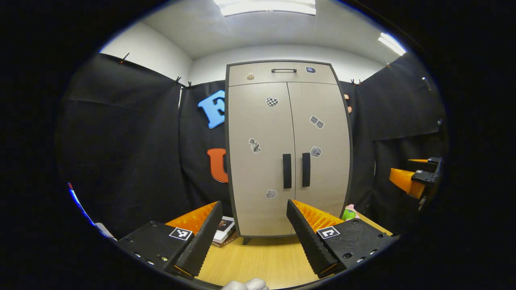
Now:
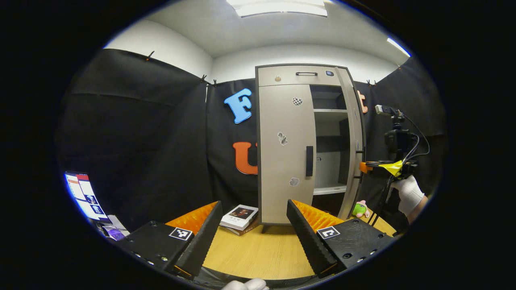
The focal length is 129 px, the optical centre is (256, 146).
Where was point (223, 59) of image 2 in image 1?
[202, 60]
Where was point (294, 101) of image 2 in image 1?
[268, 102]
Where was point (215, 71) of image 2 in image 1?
[193, 73]
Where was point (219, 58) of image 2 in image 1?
[199, 60]
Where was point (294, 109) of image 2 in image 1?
[268, 111]
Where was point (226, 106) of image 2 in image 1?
[200, 109]
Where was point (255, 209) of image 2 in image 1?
[233, 221]
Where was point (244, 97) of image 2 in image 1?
[219, 100]
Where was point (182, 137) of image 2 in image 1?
[153, 145]
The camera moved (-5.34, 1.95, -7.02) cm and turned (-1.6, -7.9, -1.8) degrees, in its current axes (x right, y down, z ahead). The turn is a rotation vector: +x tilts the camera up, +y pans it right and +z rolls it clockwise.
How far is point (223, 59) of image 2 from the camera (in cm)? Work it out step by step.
Match in image 1: (202, 60)
Lens distortion: too large to triangulate
Estimated depth ≈ 146.6 cm
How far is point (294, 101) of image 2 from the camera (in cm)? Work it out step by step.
Match in image 1: (268, 102)
Lens distortion: too large to triangulate
Estimated depth ≈ 53.2 cm
